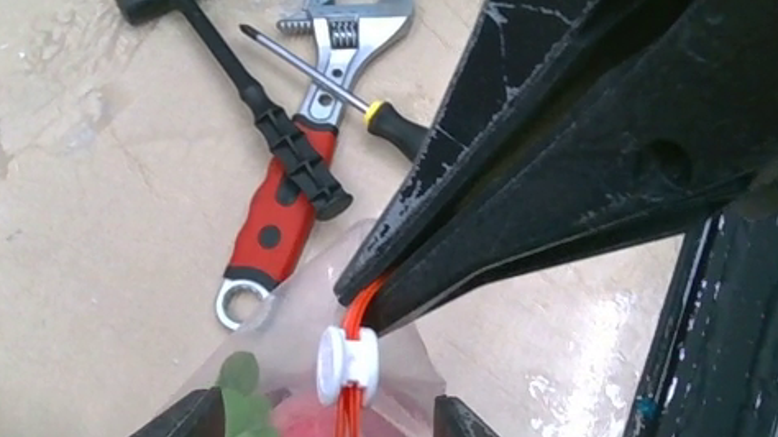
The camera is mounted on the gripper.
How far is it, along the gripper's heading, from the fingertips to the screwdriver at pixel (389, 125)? 26.8 cm
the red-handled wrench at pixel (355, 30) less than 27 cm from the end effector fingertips no
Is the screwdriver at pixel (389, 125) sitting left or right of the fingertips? right
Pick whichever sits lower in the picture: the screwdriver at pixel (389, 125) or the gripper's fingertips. the gripper's fingertips
